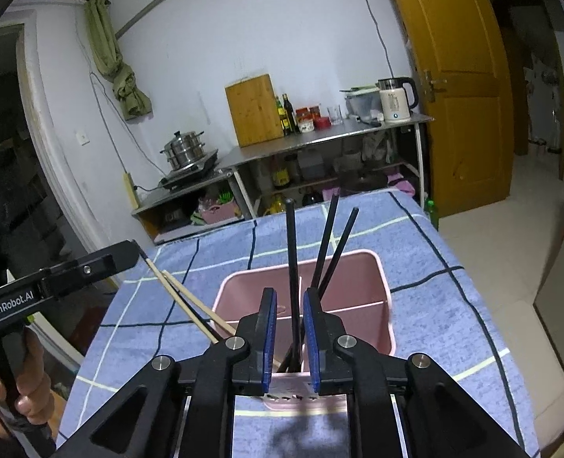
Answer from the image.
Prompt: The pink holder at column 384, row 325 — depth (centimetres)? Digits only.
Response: 18

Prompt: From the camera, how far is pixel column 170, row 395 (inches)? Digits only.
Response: 2

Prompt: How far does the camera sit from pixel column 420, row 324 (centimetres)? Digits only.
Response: 25

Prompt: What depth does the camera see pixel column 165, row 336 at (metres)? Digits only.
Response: 0.37

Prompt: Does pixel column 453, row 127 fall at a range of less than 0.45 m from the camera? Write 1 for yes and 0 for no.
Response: 0

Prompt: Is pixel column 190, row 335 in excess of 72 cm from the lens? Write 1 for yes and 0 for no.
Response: 0

